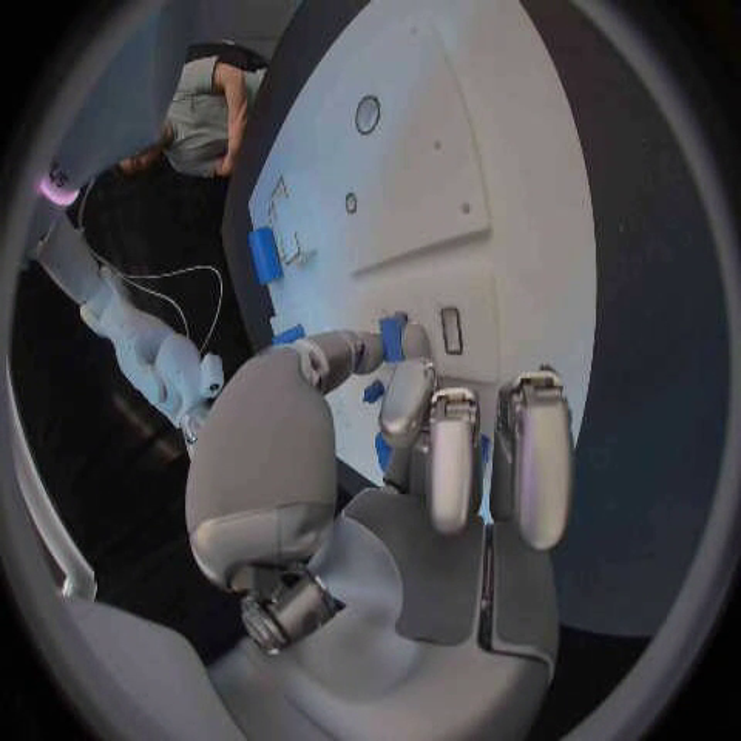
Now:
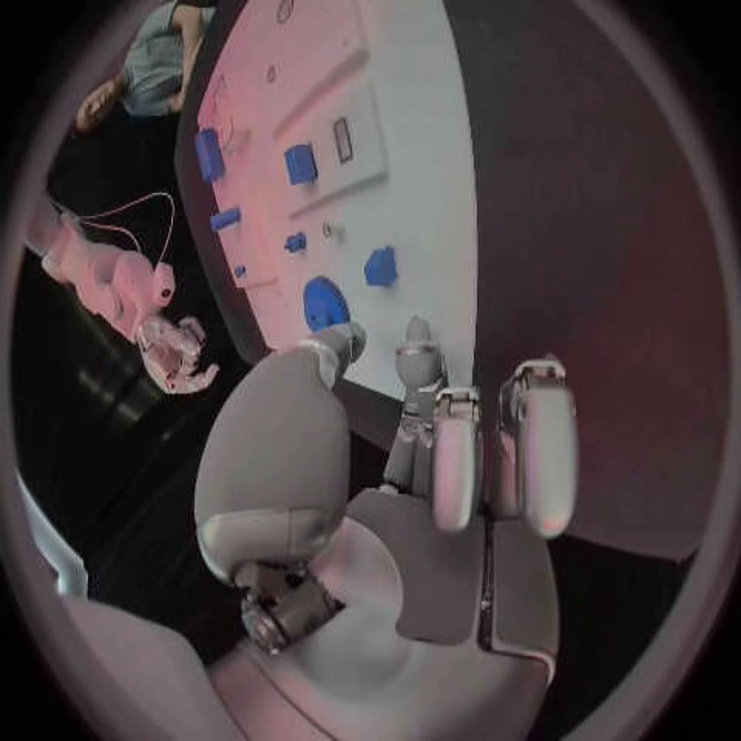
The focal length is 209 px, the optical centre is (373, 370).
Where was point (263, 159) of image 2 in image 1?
[337, 295]
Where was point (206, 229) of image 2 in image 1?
[257, 317]
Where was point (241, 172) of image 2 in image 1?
[306, 292]
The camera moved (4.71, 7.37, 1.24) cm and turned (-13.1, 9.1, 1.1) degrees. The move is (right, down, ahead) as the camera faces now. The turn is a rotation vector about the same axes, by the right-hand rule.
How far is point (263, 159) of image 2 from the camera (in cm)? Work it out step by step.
Same point in image 1: (337, 295)
Lens distortion: too large to triangulate
Estimated depth ~ 15.1 cm
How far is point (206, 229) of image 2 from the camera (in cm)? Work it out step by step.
Same point in image 1: (257, 317)
Lens distortion: too large to triangulate
Estimated depth ~ 34.2 cm
